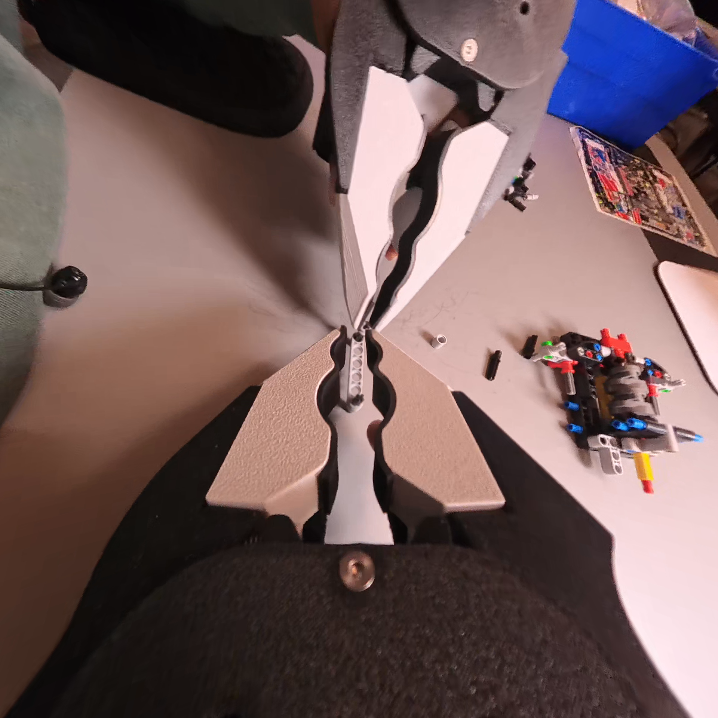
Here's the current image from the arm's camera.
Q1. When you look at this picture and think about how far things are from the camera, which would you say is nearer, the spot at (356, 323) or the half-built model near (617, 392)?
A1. the spot at (356, 323)

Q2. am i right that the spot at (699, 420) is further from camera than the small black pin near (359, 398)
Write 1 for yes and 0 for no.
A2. 1

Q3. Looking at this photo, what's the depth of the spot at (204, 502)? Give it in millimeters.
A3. 63 mm

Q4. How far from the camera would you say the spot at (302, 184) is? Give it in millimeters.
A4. 228 mm

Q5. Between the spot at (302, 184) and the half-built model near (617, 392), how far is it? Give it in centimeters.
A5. 27.1 cm

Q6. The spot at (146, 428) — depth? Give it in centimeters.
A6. 13.9 cm

